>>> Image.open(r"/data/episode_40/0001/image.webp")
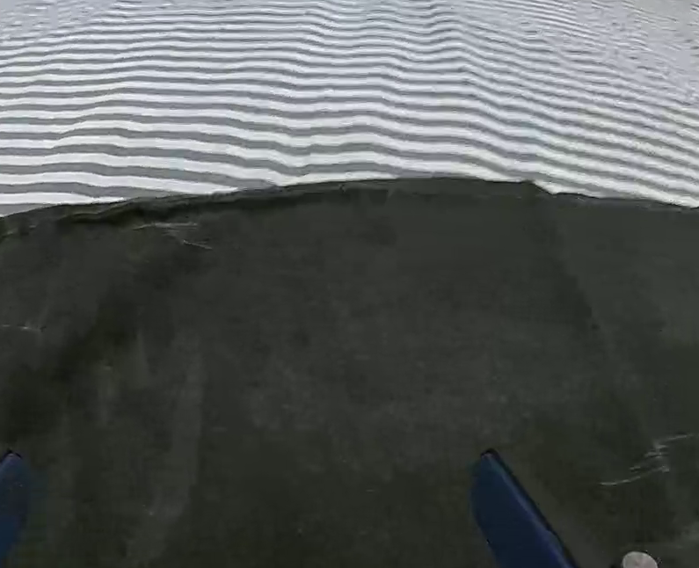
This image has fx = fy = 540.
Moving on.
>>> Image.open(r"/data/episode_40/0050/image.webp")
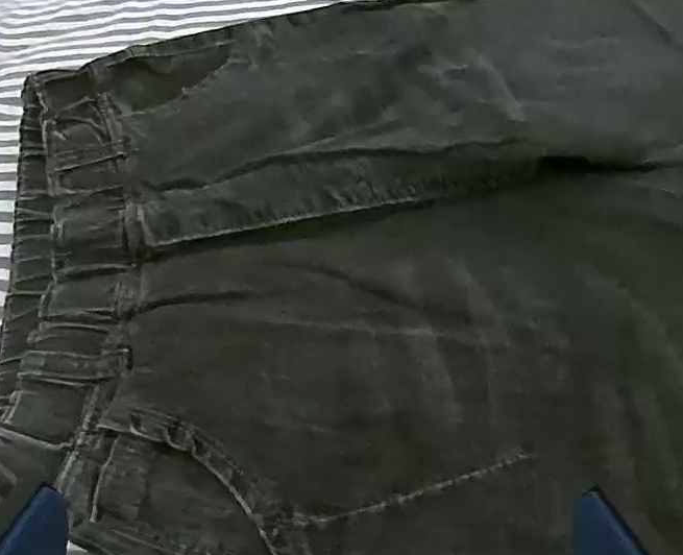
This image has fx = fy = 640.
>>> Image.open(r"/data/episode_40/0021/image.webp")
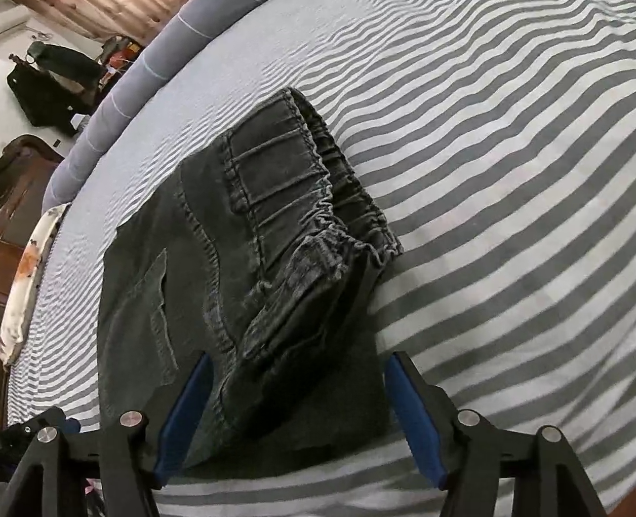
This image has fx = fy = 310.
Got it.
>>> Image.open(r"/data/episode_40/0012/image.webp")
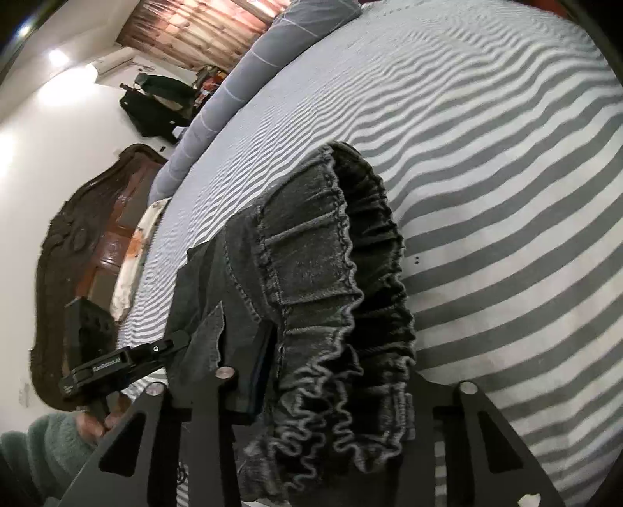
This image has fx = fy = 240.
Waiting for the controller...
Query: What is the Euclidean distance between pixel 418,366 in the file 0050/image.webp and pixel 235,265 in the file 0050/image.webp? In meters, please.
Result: Approximately 0.104 metres
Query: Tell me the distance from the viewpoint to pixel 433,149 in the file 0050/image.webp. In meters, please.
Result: Approximately 0.337 metres
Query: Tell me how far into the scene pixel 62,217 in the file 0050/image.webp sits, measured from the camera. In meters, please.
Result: Approximately 0.342 metres
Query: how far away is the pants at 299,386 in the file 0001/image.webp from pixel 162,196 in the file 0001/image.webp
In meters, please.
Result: Approximately 0.143 metres
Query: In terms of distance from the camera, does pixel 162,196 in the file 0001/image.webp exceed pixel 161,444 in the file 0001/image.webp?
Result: Yes
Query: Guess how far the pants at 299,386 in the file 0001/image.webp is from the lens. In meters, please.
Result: Approximately 0.201 metres
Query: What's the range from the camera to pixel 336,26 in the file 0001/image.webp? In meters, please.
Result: Approximately 0.427 metres
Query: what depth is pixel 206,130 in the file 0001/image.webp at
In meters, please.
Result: Approximately 0.318 metres
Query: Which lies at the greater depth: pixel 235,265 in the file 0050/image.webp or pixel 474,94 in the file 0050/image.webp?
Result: Pixel 474,94 in the file 0050/image.webp
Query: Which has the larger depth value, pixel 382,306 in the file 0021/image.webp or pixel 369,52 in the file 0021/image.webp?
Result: Pixel 369,52 in the file 0021/image.webp
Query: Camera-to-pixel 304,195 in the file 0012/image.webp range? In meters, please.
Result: Approximately 0.091 metres
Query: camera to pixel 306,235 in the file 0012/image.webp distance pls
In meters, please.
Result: Approximately 0.090 metres
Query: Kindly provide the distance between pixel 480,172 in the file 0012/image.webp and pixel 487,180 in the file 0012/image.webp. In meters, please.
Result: Approximately 0.007 metres
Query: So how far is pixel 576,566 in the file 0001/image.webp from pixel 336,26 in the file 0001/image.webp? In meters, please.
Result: Approximately 0.443 metres
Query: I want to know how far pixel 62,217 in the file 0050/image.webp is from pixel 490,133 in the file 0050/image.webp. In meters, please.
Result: Approximately 0.246 metres
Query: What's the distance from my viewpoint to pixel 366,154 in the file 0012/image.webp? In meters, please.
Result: Approximately 0.153 metres
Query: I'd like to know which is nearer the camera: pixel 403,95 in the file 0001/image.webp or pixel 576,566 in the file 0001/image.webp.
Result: Pixel 576,566 in the file 0001/image.webp
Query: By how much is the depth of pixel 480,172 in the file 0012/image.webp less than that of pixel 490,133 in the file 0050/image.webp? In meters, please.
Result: 0.253 metres
